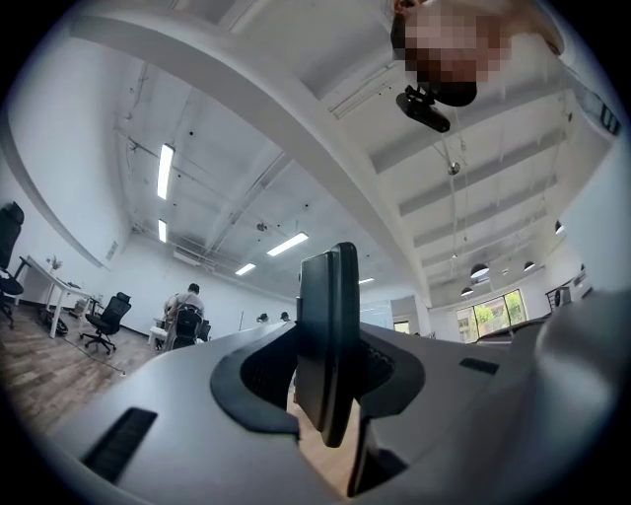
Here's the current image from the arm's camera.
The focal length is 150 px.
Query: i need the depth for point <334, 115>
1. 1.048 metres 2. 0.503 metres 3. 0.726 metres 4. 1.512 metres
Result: 4
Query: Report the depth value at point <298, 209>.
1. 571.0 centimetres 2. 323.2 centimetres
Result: 2
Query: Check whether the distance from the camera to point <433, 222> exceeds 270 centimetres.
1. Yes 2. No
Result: 1
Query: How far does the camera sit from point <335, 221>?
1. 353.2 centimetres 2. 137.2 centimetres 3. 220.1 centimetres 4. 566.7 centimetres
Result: 1
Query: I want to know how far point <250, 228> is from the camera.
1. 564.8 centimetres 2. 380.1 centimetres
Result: 2
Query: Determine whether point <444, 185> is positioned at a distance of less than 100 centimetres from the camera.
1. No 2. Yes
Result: 1
